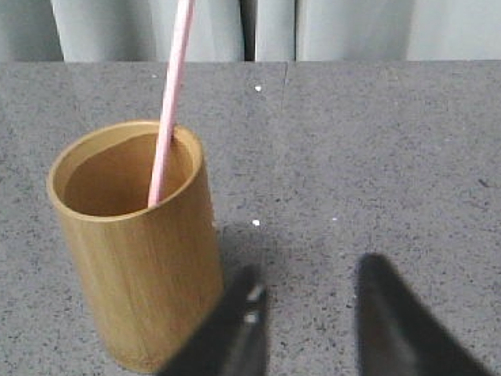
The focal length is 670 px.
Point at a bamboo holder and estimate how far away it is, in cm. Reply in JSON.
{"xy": [145, 259], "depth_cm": 33.5}
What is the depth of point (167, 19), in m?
0.686
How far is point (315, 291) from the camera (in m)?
0.445
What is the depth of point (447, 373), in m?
0.081
